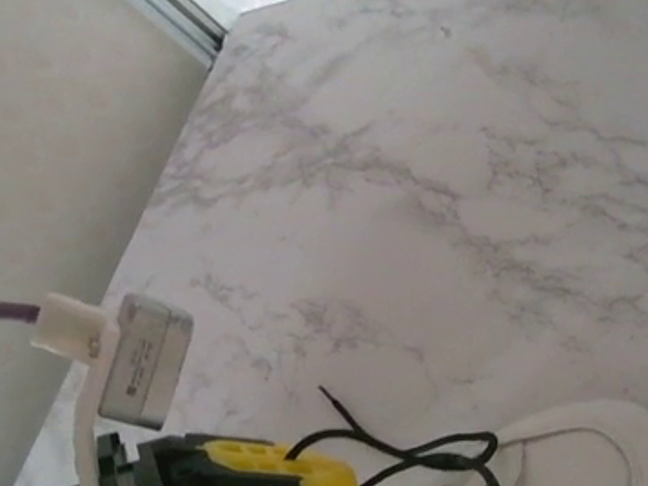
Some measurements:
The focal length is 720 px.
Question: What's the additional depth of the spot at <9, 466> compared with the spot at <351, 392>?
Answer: It's 282 mm farther away.

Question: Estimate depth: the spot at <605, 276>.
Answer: 393 mm, roughly.

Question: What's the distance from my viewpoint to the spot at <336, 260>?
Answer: 533 mm.

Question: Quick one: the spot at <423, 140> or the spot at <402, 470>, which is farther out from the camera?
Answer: The spot at <423, 140>, it's more distant.

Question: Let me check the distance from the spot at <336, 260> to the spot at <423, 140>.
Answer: Roughly 108 mm in a straight line.

